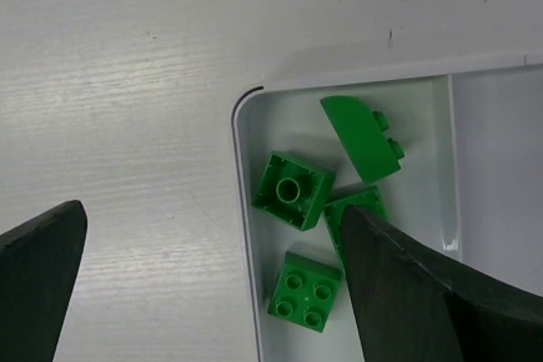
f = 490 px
Query: Is the part of the white tray at column 506, row 184 lost if only the left half of the frame is kept?
A. no B. yes
Result: B.
Query: Panning which way, left or right, would bring the white tray at column 506, row 184 through the centre of the view before it exits?
A. left B. right
Result: B.
